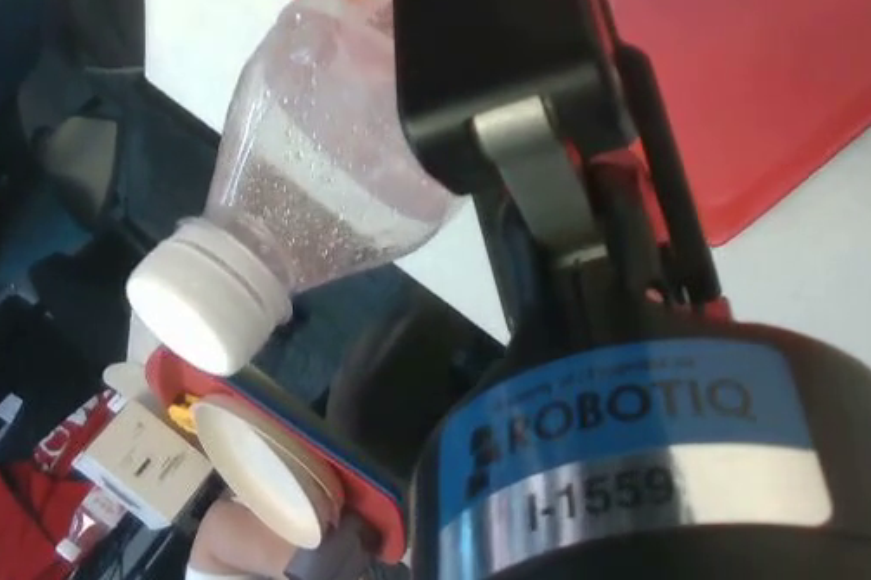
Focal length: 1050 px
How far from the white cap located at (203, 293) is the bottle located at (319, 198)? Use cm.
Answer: Just about 3.2 centimeters.
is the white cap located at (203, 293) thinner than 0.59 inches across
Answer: no
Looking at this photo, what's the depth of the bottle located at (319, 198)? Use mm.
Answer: 234 millimeters.
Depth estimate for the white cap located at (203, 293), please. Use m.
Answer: Estimated at 0.226 meters.
